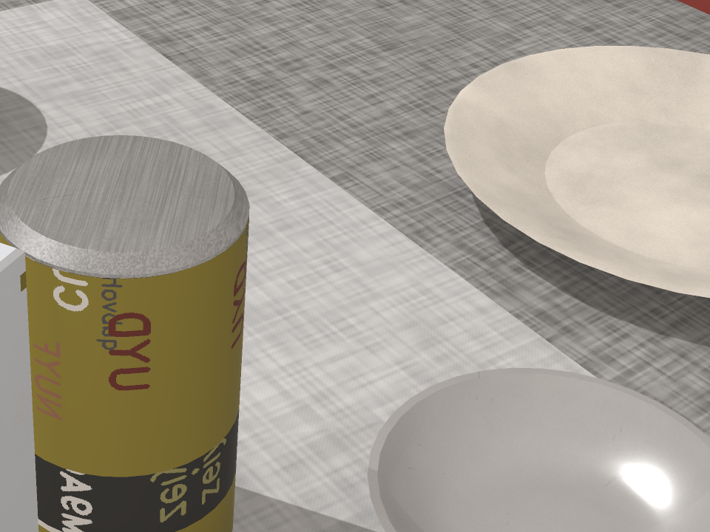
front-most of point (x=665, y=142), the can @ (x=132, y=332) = the can @ (x=132, y=332)
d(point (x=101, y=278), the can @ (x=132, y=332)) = 1.8 centimetres
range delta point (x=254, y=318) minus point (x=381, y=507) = 11.4 centimetres
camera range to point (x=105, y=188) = 37.7 centimetres
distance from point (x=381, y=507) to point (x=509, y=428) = 7.3 centimetres
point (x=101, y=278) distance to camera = 35.3 centimetres
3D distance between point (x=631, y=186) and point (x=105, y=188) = 32.2 centimetres
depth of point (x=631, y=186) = 64.0 centimetres
